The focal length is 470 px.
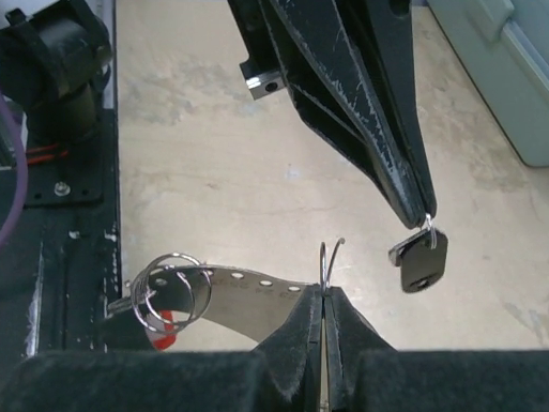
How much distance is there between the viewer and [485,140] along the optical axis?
0.59m

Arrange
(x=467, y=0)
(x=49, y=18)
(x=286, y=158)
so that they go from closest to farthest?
(x=49, y=18), (x=286, y=158), (x=467, y=0)

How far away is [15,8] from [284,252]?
0.989 feet

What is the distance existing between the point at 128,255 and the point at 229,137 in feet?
0.58

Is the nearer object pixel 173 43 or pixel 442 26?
pixel 173 43

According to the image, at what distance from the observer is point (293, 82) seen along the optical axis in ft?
0.64

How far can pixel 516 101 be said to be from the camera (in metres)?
0.56

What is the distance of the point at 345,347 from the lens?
3.49 inches

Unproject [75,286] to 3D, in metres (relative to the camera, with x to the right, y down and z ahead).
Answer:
(-0.170, 0.069, 0.425)

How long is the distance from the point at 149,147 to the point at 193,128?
0.177ft

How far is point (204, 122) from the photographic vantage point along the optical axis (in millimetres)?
555

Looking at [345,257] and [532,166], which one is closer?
[345,257]

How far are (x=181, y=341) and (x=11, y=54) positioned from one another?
0.27 m

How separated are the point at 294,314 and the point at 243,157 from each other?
42.9cm

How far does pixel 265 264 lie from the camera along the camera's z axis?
18.03 inches

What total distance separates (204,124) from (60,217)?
0.18 m

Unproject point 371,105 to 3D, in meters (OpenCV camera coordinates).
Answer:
(0.034, -0.035, 0.161)

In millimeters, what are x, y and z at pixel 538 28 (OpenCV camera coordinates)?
(316, -214, 517)

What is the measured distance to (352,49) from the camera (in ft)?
0.51

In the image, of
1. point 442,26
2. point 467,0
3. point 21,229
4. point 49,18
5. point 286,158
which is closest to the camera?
point 49,18

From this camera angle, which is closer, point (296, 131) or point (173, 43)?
point (296, 131)

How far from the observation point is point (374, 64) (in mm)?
159

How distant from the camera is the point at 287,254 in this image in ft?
1.53
